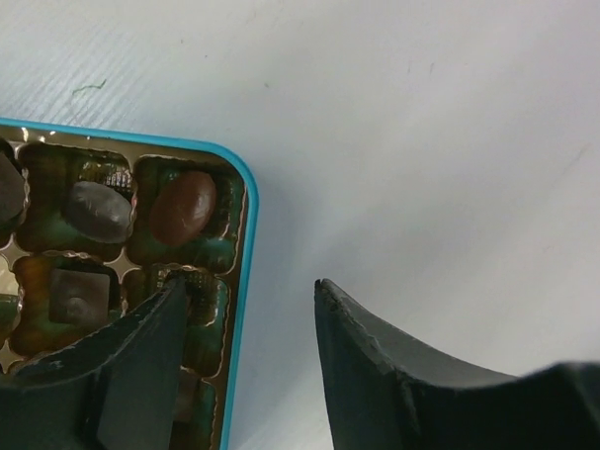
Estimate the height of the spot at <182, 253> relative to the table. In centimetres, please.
4.3 cm

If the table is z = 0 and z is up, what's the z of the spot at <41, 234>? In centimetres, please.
3.9 cm

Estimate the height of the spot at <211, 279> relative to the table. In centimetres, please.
4.5 cm

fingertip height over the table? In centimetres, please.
6.5 cm

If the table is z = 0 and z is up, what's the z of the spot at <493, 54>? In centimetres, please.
0.0 cm

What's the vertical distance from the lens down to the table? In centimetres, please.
21.1 cm

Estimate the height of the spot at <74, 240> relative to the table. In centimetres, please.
3.7 cm

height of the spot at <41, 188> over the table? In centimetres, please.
4.0 cm

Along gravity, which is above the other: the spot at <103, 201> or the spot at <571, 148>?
the spot at <103, 201>

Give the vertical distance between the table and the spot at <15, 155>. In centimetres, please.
4.1 cm

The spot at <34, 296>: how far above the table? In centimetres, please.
3.8 cm

